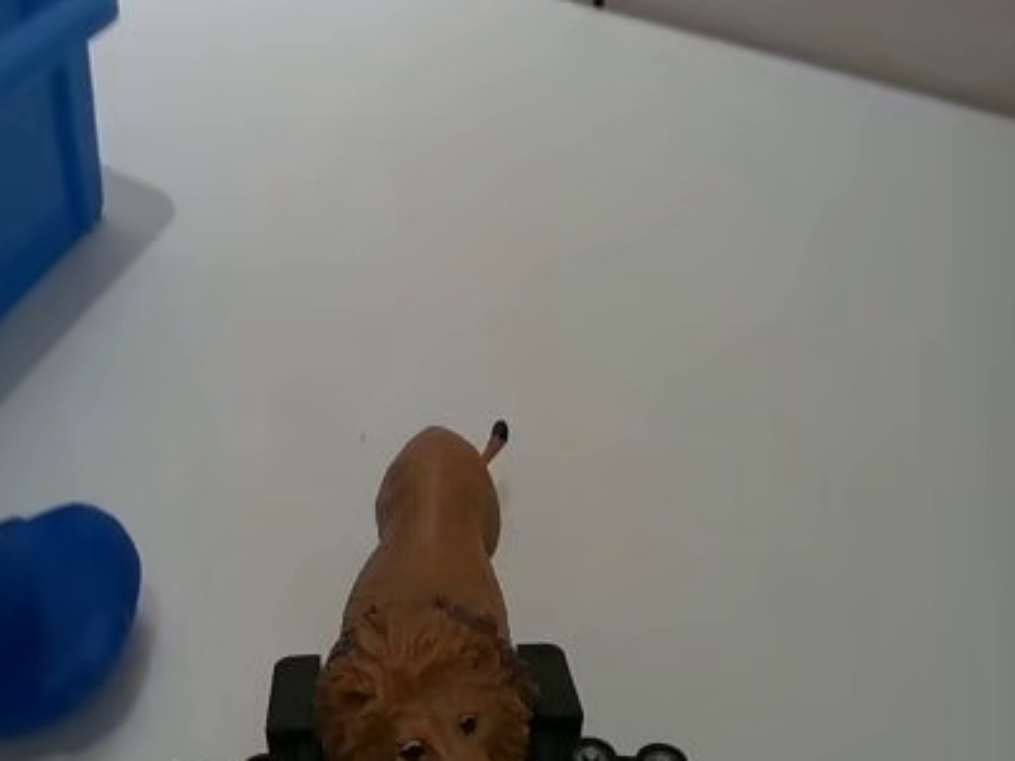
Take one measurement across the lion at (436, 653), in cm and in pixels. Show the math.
Actual size ~ 2.9 cm
Endpoints: (326, 658), (514, 651)
Apparent size = sqrt((514 - 326)**2 + (658 - 651)**2) = 188 px
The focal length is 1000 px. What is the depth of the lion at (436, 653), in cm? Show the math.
Depth = focal length * actual size / apparent size = 1000 * 2.9 / 188 = 15.4 cm
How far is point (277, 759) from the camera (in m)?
0.147
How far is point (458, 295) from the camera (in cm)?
30.4
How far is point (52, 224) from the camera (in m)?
0.287
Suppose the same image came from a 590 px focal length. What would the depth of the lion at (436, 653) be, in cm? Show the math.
Depth = focal length * actual size / apparent size = 590 * 2.9 / 188 = 9.1 cm
